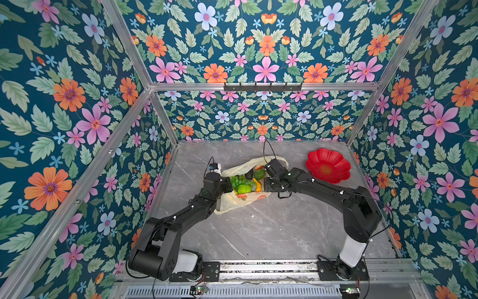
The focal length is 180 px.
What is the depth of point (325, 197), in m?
0.550
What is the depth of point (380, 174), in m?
0.985
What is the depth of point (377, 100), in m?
0.996
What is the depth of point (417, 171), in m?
0.766
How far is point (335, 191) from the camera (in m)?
0.528
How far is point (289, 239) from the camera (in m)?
0.842
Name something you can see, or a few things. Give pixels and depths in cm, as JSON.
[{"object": "aluminium front rail", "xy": [245, 269], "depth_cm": 77.1}, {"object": "black hook rail", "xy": [255, 88], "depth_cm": 94.4}]
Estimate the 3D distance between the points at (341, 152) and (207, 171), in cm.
85.7
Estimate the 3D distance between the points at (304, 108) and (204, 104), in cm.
58.6
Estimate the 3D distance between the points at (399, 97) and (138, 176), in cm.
130.7
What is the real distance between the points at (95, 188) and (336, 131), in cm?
128.8
